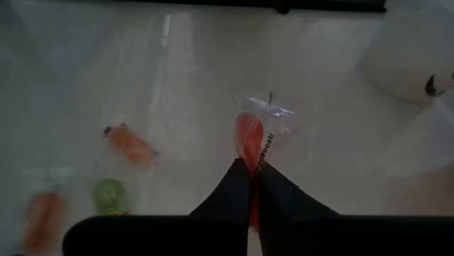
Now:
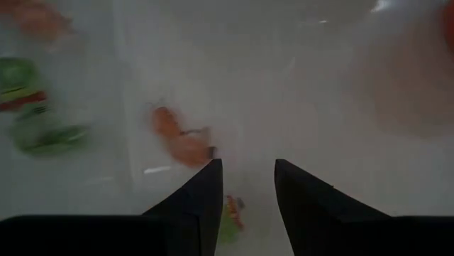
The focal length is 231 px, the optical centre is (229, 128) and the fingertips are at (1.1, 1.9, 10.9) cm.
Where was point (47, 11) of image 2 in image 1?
[145, 146]
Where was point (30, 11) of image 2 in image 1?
[136, 148]
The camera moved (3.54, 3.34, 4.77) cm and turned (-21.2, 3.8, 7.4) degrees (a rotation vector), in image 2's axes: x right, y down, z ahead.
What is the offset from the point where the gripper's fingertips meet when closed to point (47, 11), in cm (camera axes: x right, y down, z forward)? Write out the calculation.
Match in image 1: (145, 146)
Lens distortion: small
Without the rotation = (145, 146) rotated by (21.2, -3.8, -7.4) degrees = (122, 71)
Parallax in x = 122 - 47 = 75 px
Pixels from centre = 122 - 229 = -107 px
Depth = (focal length * move right - pixels from centre * move ahead) / parallax = (231 * 3.54 - (-107) * 4.77) / 75 = (817.74 - (-510.39)) / 75 = 1328.13 / 75 = 17.7 cm
Right of the camera ≈ -14.2 cm
Down from the camera ≈ -9.1 cm
Offset = (right, down, depth) - fingertips = (-14.2, -9.1, 17.7) - (1.1, 1.9, 10.9) = (-15.3, -11.0, 6.8) cm
Would the fingertips close on that exact spot? no
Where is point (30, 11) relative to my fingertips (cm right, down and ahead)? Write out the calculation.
Match in image 1: (136, 148)
Lens distortion: small
Without the rotation = (136, 148) rotated by (21.2, -3.8, -7.4) degrees = (113, 74)
Parallax in x = 113 - 30 = 83 px
Pixels from centre = 113 - 229 = -116 px
Depth = (focal length * move right - pixels from centre * move ahead) / parallax = (231 * 3.54 - (-116) * 4.77) / 83 = (817.74 - (-553.32)) / 83 = 1371.06 / 83 = 16.5 cm
Right of the camera ≈ -14.4 cm
Down from the camera ≈ -8.4 cm
Offset = (right, down, depth) - fingertips = (-14.4, -8.4, 16.5) - (1.1, 1.9, 10.9) = (-15.5, -10.3, 5.6) cm
Would the fingertips close on that exact spot? no
